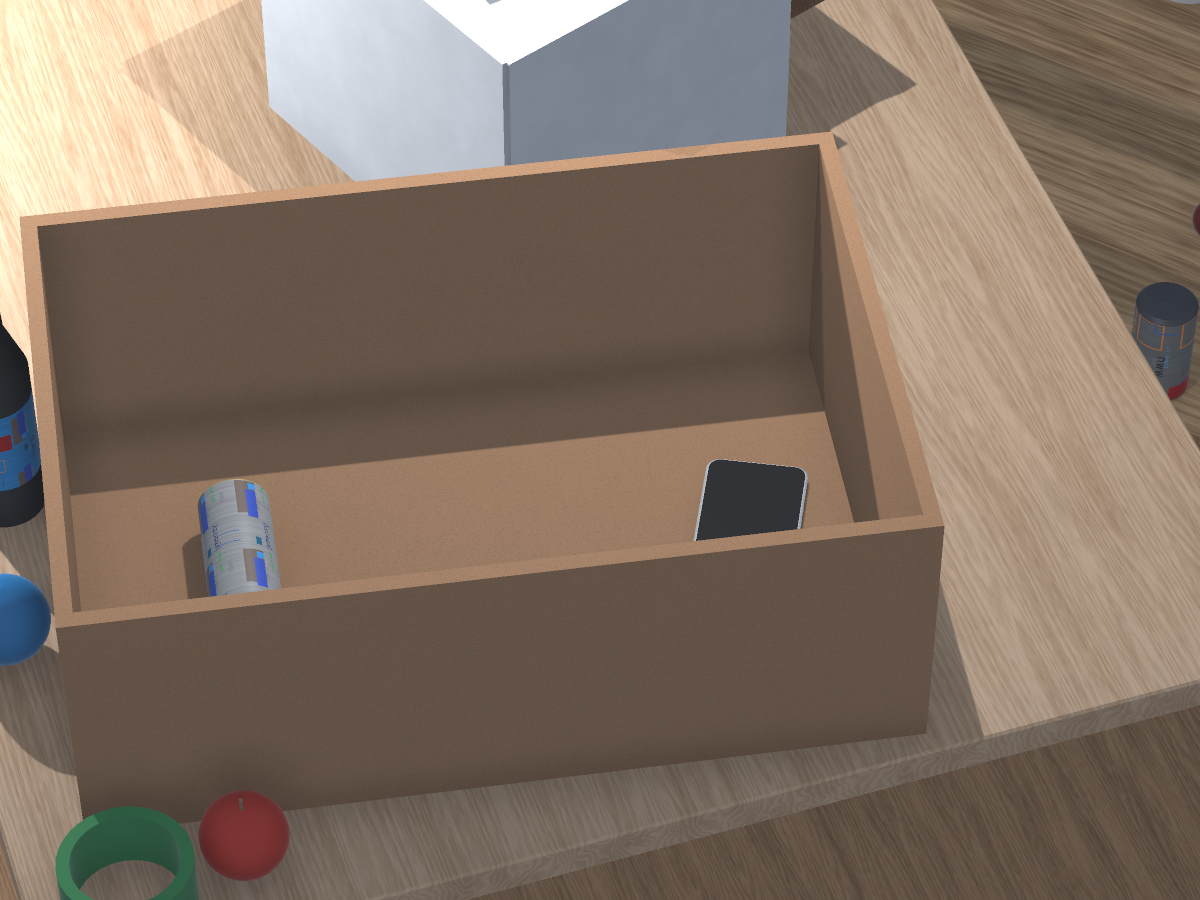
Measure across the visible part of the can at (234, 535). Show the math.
Real size ≈ 5.1 cm
Edges: (202, 540), (272, 531)
Size in the image = √((272 - 202)² + (540 - 531)²) = 71 px
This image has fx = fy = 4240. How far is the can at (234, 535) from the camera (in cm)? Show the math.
Depth = focal length × real size / size in the image = 4240 × 5.1 / 71 = 304.6 cm
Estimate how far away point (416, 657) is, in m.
2.88
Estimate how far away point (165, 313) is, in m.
3.15
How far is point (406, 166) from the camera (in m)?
3.34
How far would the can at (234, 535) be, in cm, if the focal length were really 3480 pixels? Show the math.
Depth = focal length × real size / size in the image = 3480 × 5.1 / 71 = 250.0 cm
